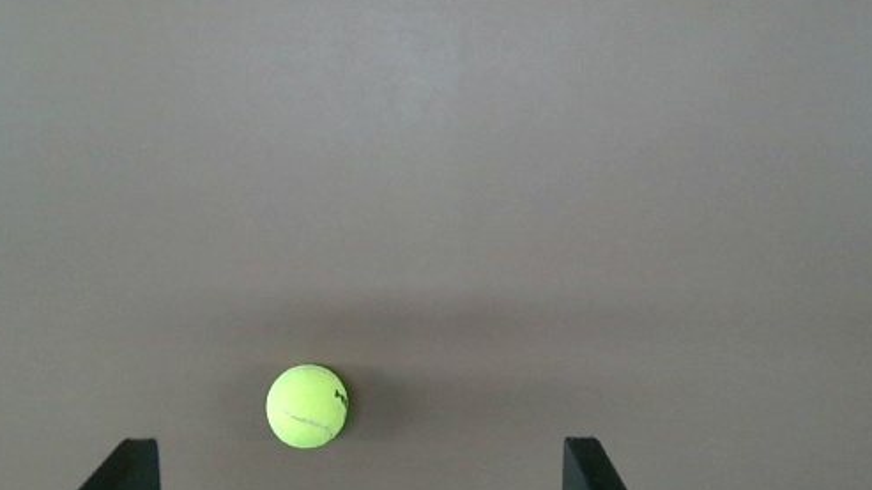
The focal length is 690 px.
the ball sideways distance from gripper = 0.066 metres left.
